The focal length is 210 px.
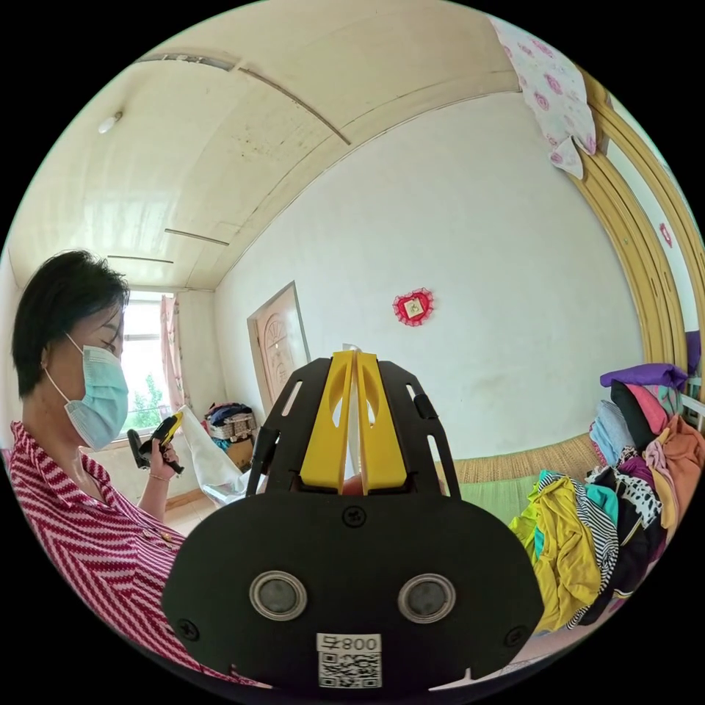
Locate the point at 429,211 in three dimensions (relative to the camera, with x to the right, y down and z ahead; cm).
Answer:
(53.9, -105.0, 122.6)

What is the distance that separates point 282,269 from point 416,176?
160.1 centimetres

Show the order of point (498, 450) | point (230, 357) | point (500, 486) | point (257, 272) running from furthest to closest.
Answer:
point (230, 357)
point (257, 272)
point (498, 450)
point (500, 486)

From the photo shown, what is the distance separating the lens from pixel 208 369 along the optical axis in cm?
294.7

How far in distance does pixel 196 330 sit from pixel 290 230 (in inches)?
92.52

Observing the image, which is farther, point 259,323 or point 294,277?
point 259,323

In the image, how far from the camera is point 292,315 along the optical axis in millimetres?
2068

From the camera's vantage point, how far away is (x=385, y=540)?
0.039 meters

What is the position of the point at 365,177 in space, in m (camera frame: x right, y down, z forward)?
(0.091, -1.584, 1.417)

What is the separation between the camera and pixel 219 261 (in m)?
2.460

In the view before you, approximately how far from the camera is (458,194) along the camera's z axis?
109.1 centimetres

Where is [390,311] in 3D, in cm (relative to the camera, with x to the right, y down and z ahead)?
(26.1, -33.2, 149.1)

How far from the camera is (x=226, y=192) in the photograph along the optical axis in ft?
4.585

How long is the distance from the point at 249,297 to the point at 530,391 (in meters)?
3.072

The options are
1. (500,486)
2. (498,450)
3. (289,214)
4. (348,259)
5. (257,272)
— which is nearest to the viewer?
(500,486)

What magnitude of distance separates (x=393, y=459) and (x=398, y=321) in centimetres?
146.7

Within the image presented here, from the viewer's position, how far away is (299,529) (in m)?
0.041

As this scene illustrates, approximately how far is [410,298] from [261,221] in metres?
2.060

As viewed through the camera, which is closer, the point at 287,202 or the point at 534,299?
the point at 534,299

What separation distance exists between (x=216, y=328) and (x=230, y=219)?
200.4 cm

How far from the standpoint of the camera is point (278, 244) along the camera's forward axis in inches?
80.81

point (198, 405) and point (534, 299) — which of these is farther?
point (198, 405)

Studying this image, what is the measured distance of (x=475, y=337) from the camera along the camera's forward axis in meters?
1.198
